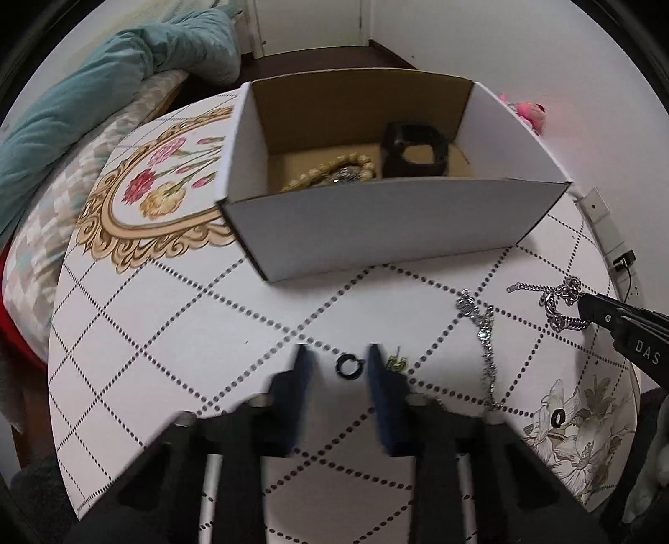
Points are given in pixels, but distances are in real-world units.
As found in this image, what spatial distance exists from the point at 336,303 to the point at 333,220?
53mm

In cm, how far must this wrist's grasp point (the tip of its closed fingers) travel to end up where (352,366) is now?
1.1

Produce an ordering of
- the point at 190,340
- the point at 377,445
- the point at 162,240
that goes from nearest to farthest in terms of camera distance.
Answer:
1. the point at 377,445
2. the point at 190,340
3. the point at 162,240

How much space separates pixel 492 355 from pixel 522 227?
0.270ft

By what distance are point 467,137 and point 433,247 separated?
0.12m

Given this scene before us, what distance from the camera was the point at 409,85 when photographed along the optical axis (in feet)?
0.47

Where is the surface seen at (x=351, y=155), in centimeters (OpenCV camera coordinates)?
(1.0, -9.7, 17.6)

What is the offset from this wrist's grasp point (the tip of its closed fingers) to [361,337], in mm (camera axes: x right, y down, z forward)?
(13, -7, 3)

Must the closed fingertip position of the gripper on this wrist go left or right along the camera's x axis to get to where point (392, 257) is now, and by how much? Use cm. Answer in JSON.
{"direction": "right", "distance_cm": 3.2}

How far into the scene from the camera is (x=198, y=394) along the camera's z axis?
0.395 ft

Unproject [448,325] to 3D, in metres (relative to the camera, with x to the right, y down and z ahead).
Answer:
(0.063, 0.023, 0.134)

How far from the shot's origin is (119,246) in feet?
0.52

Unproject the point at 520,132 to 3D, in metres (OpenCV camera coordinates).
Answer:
(0.120, -0.099, 0.113)

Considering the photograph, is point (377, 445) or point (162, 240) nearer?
point (377, 445)

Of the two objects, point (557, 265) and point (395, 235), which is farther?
point (557, 265)

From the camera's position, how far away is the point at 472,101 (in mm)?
147

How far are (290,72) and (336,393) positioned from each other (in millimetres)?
1750

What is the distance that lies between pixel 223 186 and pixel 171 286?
0.329 feet

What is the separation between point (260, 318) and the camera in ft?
0.45

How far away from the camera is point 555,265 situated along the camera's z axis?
0.489ft

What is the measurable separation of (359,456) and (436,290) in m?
0.10

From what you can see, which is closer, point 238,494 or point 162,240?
point 238,494

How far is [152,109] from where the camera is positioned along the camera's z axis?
35.4cm

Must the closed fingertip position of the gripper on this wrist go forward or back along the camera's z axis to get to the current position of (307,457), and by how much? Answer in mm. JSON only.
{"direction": "back", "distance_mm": 22}

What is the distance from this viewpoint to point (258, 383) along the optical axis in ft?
0.41

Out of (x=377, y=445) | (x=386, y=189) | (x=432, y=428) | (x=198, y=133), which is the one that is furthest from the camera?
(x=198, y=133)

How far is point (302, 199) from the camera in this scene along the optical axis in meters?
0.09
